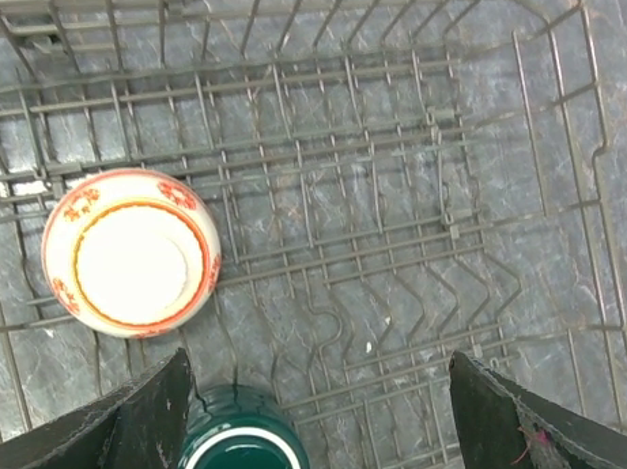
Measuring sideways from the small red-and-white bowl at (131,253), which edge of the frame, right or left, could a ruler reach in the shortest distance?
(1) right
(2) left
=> (2)
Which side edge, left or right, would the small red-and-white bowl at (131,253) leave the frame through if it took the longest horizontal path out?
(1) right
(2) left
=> (1)
